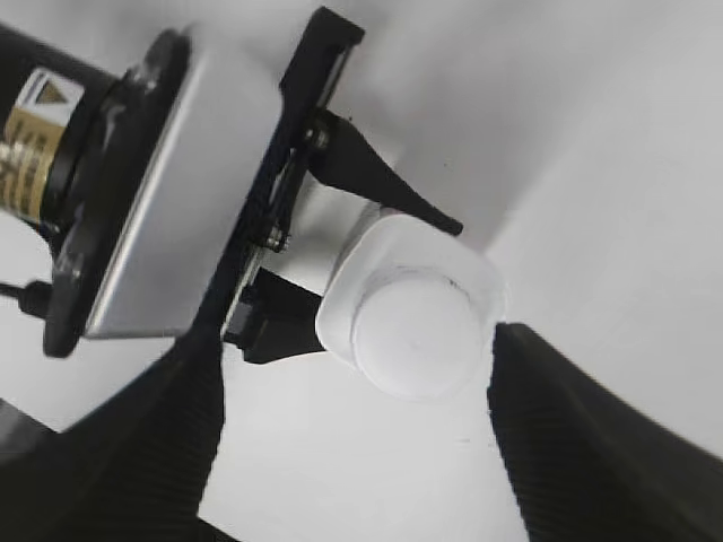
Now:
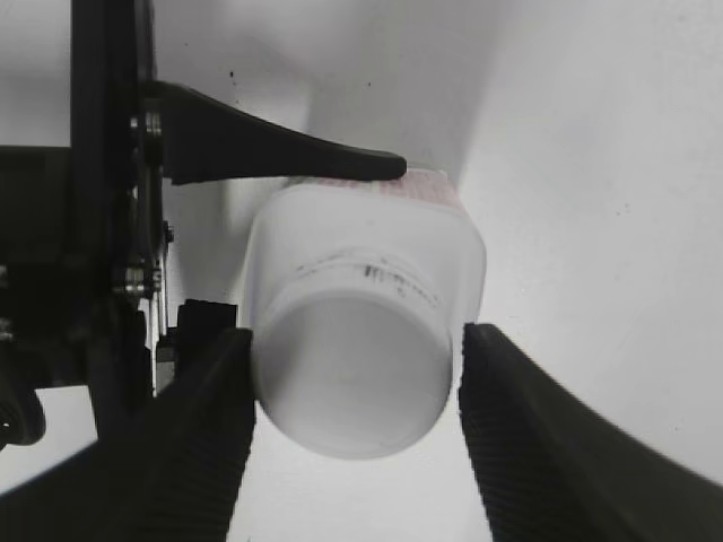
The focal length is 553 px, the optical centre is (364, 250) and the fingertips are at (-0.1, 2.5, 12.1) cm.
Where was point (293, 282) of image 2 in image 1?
[396, 274]
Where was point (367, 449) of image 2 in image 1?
[415, 393]
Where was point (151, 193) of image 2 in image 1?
[291, 184]
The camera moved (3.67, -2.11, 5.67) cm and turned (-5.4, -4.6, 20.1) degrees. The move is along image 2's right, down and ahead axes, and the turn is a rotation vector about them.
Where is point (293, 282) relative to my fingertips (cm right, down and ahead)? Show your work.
In image 1: (396, 274)
Lens distortion: small
Corrected for the turn = (396, 274) rotated by (5.4, 4.6, -20.1) degrees = (437, 203)
Disparity in x = 437 − 293 = 144 px
Pixels from centre = 437 − 364 = 73 px
Depth = (focal length × move right − pixels from centre × move ahead) / disparity = (553 × 3.67 − 73 × 5.67) / 144 = (2029.51 − 413.91) / 144 = 1615.6 / 144 = 11.2 cm
Right of the camera = (x − centre x) × depth / focal length = (293 − 364) × 11.2 / 553 = -1.4 cm
Down from the camera = (y − centre y) × depth / focal length = (282 − 250) × 11.2 / 553 = 0.6 cm
Offset = (right, down, depth) − fingertips = (-1.4, 0.6, 11.2) − (-0.1, 2.5, 12.1) = (-1.3, -1.9, -0.9) cm
Is that point where the fingertips would close? no
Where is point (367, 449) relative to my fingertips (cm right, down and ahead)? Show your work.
In image 1: (415, 393)
Lens distortion: small
Corrected for the turn = (415, 393) rotated by (5.4, 4.6, -20.1) degrees = (495, 308)
Disparity in y = 308 − 449 = -141 px
Pixels from centre = 308 − 250 = 58 px
Depth = (focal length × move down − pixels from centre × move ahead) / disparity = (553 × (-2.11) − 58 × 5.67) / (-141) = (-1166.83 − 328.86) / (-141) = -1495.69 / (-141) = 10.6 cm
Right of the camera = (x − centre x) × depth / focal length = (367 − 364) × 10.6 / 553 = 0.1 cm
Down from the camera = (y − centre y) × depth / focal length = (449 − 250) × 10.6 / 553 = 3.8 cm
Offset = (right, down, depth) − fingertips = (0.1, 3.8, 10.6) − (-0.1, 2.5, 12.1) = (0.2, 1.3, -1.5) cm
Is that point where the fingertips would close? yes
